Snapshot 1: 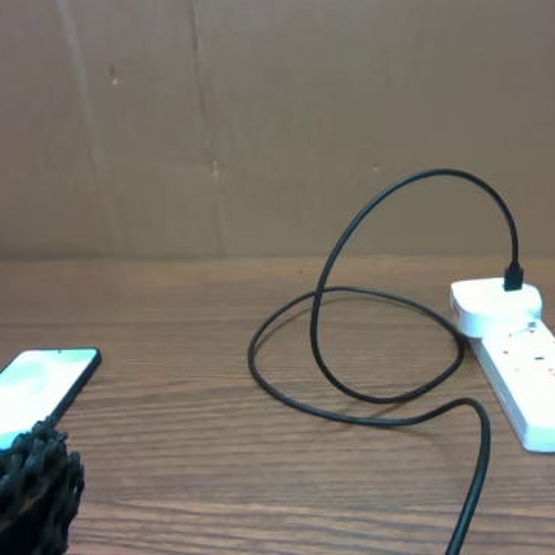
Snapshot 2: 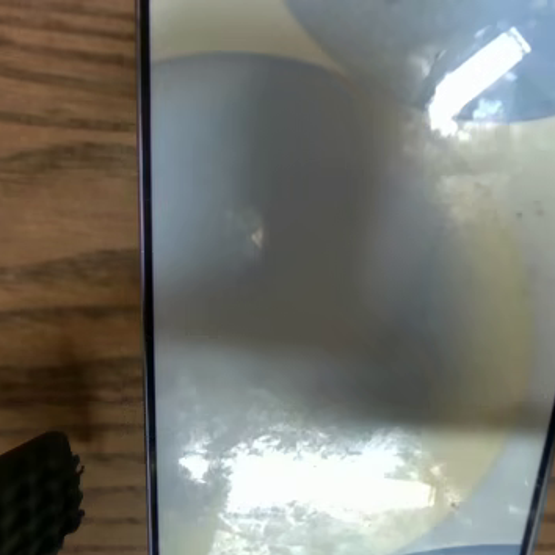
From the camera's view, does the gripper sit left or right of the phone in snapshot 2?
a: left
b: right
a
